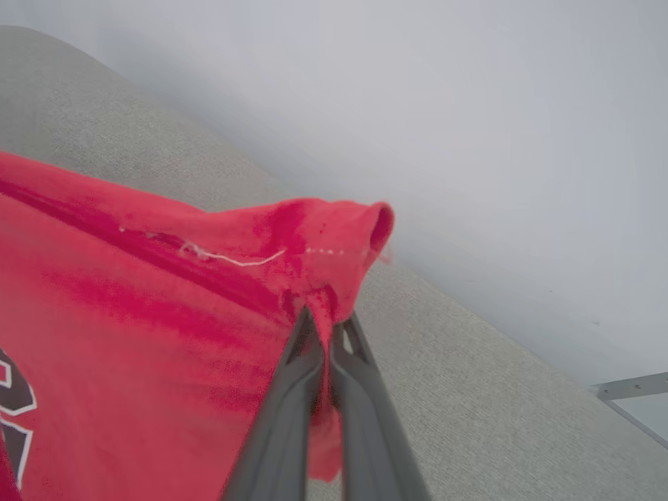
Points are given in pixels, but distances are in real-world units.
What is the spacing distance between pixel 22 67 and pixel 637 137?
68.6cm

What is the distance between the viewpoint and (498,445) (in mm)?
307

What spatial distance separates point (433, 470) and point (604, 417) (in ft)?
0.664

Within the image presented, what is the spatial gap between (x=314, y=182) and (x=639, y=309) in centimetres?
43.9

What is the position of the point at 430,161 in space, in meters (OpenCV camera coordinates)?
(0.111, -0.103, 0.406)

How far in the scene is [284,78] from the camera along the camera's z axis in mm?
417

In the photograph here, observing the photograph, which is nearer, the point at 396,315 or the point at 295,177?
the point at 396,315

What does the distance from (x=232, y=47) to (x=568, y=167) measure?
1.305 feet

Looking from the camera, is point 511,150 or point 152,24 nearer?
point 511,150

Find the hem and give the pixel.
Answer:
(325, 243)

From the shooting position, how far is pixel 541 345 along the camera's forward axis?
0.526 m

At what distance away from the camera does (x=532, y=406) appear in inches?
13.13

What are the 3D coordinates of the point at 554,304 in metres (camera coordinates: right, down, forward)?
(0.294, 0.072, 0.472)

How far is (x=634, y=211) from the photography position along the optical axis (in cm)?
33.3

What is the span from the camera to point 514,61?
288 millimetres

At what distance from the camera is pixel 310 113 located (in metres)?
0.436

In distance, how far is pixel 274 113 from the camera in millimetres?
465

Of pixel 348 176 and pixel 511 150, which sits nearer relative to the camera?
pixel 511 150
